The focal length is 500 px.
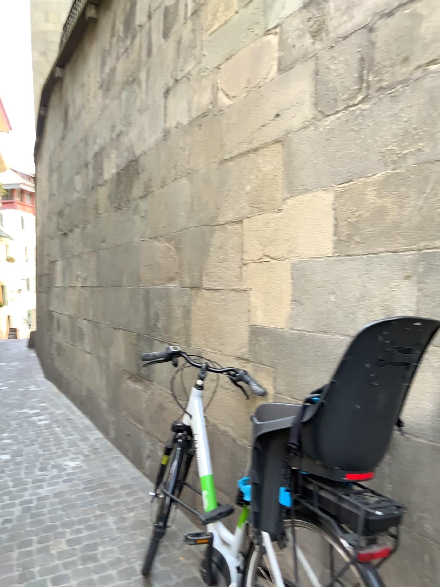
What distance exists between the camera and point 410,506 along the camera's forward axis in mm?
1592

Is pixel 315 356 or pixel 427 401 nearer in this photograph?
pixel 427 401

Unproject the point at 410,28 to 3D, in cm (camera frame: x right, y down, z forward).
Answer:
(62, -86, 162)

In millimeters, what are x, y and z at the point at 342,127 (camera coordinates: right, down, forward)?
(459, -622, 1890)

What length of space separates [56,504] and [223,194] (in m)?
2.22

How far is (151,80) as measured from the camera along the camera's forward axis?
3600mm

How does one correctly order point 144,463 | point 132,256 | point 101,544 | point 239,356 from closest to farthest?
point 239,356
point 101,544
point 144,463
point 132,256

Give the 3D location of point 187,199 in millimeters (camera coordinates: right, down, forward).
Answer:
(-199, -573, 3072)

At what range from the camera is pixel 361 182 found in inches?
70.9

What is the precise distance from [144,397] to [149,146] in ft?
5.93

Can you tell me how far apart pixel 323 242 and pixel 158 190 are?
1801 millimetres

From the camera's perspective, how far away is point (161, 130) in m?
3.44

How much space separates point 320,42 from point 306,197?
609 mm

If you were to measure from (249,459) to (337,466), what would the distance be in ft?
3.54

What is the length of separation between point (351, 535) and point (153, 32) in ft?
11.3

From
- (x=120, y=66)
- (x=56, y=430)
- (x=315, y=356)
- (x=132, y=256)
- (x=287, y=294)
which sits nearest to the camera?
(x=315, y=356)

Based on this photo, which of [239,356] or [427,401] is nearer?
[427,401]

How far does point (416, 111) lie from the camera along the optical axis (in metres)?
1.59

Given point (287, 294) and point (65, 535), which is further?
point (65, 535)

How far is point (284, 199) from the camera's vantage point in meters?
2.20

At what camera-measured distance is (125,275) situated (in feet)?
13.4

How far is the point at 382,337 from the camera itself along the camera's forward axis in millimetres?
1325

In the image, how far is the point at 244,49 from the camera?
2494mm
